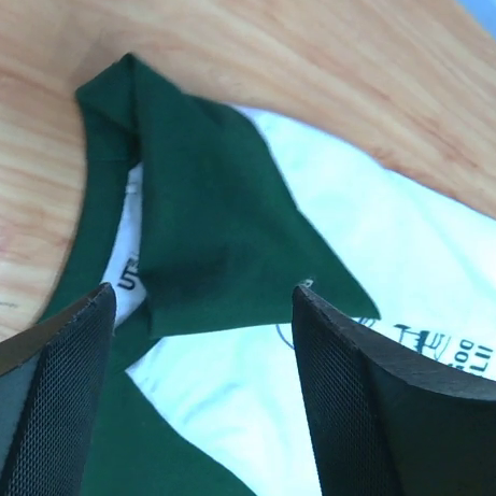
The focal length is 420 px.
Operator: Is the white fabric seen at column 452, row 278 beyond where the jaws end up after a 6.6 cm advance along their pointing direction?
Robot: yes
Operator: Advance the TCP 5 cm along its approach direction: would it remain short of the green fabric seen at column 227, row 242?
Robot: yes
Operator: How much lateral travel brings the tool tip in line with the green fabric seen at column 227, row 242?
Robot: right by 1.4 cm
